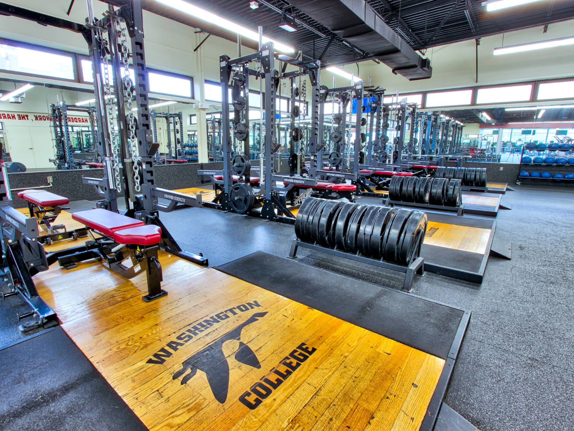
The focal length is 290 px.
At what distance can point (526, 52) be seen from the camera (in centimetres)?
889

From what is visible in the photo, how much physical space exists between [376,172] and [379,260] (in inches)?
192

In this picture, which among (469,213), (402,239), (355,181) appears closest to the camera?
(402,239)

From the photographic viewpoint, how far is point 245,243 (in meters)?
3.37

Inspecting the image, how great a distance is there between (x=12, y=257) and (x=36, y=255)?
196 mm

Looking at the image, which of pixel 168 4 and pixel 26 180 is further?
pixel 26 180

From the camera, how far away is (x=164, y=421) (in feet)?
3.70

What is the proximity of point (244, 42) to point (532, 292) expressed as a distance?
889 cm

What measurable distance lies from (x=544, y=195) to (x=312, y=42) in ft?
22.5

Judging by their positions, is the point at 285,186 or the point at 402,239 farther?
the point at 285,186

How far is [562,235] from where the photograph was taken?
3.97 meters

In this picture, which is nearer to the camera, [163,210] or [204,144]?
[163,210]

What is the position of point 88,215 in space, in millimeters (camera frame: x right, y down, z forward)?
(-1607, 0, 2304)

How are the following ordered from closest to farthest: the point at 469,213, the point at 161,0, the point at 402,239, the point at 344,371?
the point at 344,371
the point at 402,239
the point at 161,0
the point at 469,213

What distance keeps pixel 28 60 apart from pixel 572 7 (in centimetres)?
1077

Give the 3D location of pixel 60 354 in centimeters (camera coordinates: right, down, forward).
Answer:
(-119, 72, 148)

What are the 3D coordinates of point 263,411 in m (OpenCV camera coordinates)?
(-0.10, 0.80, 1.19)

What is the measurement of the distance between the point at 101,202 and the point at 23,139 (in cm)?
816

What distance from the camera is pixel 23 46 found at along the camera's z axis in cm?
474

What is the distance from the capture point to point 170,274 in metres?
2.44

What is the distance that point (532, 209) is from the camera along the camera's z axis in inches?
219

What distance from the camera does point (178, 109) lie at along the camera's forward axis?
1041 cm

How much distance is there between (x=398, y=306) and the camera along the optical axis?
2.03 metres
